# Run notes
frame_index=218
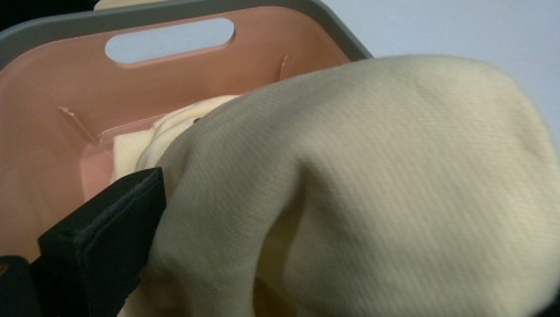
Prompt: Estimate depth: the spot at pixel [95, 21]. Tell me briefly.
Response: I'd say 16.0 cm.

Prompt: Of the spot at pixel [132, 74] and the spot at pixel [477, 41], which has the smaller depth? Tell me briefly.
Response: The spot at pixel [132, 74] is in front.

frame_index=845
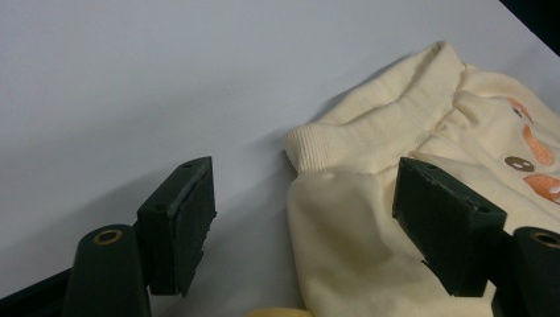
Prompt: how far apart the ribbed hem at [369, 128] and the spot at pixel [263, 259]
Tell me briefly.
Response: Roughly 8.7 cm in a straight line.

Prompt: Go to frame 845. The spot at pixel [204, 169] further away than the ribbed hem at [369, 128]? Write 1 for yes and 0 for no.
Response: 0

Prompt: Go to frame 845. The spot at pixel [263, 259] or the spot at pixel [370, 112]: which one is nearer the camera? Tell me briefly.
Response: The spot at pixel [263, 259] sits closer.

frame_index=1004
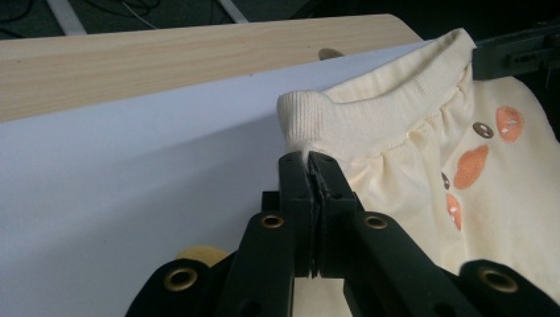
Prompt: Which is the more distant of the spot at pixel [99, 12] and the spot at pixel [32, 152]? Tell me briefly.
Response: The spot at pixel [99, 12], I'd say.

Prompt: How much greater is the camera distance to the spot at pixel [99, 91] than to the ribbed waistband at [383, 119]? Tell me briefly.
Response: Around 4.5 cm deeper.

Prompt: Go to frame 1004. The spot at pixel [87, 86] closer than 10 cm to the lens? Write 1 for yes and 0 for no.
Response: 0

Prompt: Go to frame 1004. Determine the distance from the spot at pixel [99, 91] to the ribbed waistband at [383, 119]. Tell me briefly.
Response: Roughly 21.3 cm.

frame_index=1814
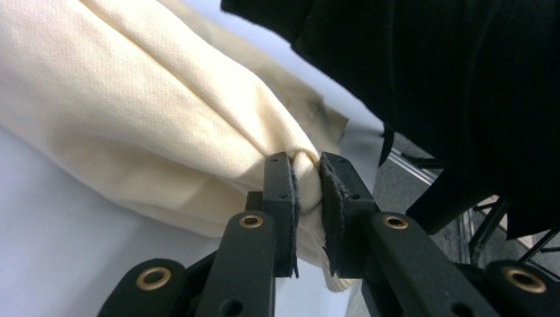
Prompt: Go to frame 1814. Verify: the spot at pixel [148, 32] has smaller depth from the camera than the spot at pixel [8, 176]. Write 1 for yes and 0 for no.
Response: 1

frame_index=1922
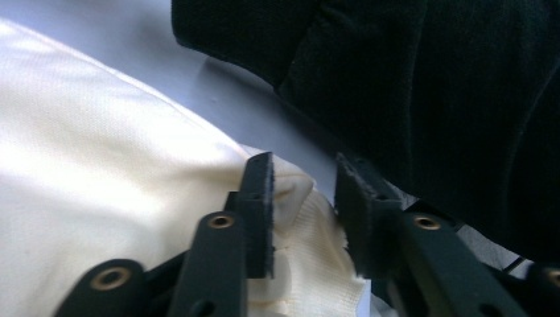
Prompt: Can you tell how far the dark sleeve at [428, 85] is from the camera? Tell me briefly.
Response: 14.6 cm.

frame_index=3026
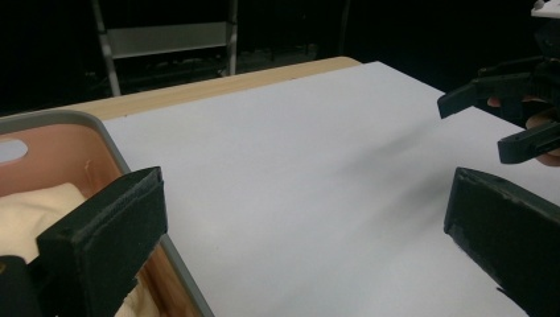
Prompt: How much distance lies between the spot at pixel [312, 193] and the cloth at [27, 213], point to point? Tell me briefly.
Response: ~25.5 cm

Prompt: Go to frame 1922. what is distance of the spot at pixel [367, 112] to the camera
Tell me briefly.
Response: That's 14.9 cm.

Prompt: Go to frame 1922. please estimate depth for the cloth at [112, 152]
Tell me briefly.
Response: Maybe 9.4 cm.

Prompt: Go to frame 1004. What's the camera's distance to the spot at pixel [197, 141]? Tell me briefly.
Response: It's roughly 20.4 cm from the lens.

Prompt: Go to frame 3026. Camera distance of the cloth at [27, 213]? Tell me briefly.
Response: 20.8 cm or so.

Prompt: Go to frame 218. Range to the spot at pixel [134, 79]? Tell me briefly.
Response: The spot at pixel [134, 79] sits about 19.6 cm away.

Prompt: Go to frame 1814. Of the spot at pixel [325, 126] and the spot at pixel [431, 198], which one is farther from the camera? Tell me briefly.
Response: It would be the spot at pixel [431, 198].

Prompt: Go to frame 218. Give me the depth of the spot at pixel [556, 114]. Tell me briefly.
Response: Around 29.3 cm.

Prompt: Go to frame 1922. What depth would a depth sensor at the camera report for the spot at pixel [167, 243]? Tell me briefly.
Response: It's about 9.4 cm away.

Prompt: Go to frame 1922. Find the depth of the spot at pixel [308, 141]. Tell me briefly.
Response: Somewhere near 19.1 cm.

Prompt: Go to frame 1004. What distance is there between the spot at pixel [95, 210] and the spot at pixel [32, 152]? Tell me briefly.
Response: It's about 5.1 cm.

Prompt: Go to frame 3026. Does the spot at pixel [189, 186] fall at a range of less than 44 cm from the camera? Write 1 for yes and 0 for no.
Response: 1

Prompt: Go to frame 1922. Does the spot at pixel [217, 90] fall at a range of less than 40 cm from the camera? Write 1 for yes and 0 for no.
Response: 1

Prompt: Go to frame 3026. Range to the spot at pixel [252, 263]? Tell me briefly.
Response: 25.5 cm.

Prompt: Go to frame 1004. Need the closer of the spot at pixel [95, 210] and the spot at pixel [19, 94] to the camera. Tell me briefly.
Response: The spot at pixel [95, 210].

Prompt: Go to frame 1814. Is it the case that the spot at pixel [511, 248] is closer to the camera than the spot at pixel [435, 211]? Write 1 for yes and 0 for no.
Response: 0

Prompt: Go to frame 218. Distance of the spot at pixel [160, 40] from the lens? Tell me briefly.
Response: I'd estimate 28.0 cm.

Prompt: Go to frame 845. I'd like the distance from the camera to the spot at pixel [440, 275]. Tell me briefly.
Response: About 7.7 cm from the camera.

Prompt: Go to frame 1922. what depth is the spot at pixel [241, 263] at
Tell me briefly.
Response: 5.5 cm.

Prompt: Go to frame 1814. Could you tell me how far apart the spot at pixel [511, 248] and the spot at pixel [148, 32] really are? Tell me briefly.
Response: Approximately 166.3 cm.

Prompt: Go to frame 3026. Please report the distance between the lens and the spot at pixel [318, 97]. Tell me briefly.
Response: Its depth is about 52.2 cm.

